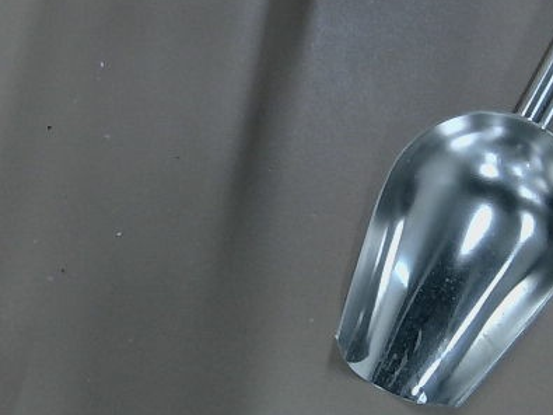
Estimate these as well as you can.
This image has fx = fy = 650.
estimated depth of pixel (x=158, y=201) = 0.346 meters
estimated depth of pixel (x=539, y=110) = 0.300 meters
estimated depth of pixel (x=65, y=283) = 0.342 meters
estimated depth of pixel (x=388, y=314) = 0.315 meters
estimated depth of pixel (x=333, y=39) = 0.357 meters
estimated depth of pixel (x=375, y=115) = 0.350 meters
